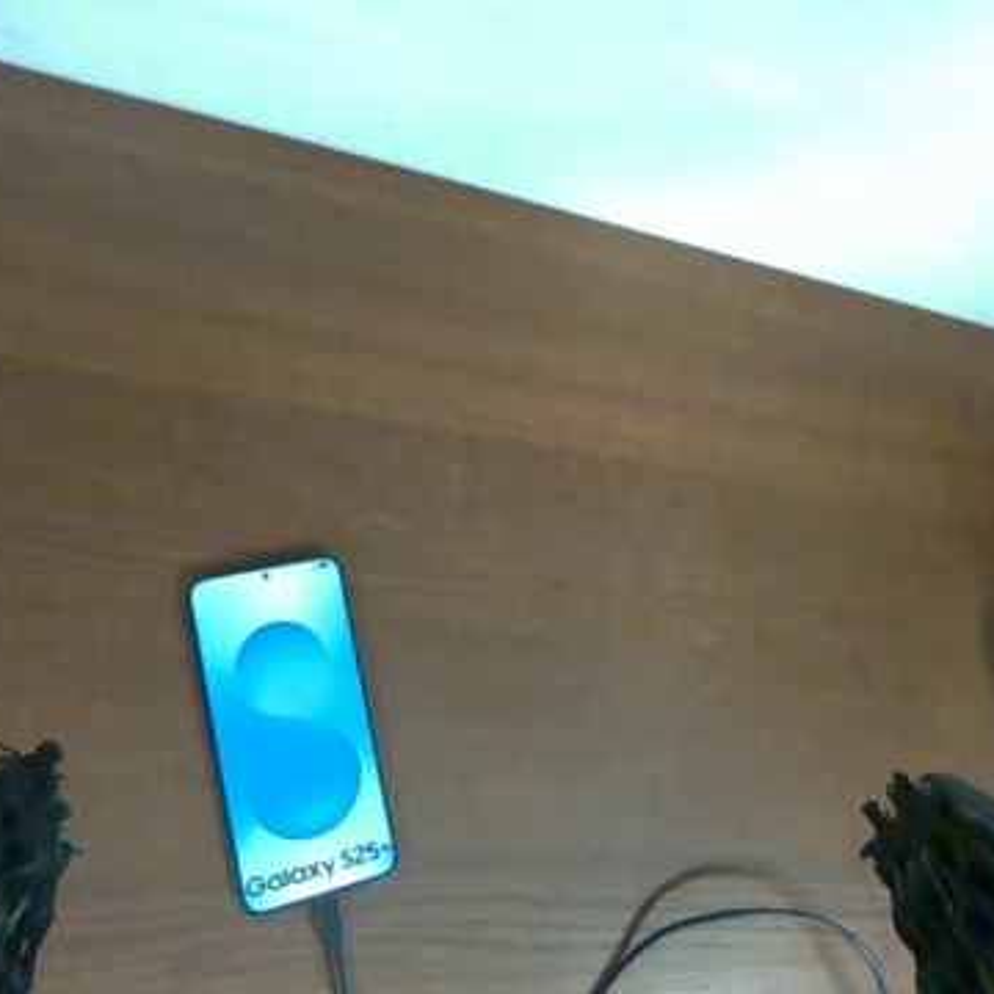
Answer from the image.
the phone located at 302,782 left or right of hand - left
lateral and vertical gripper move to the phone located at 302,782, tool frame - left: 9.1 cm, down: 23.7 cm
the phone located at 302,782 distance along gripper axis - 25.3 cm
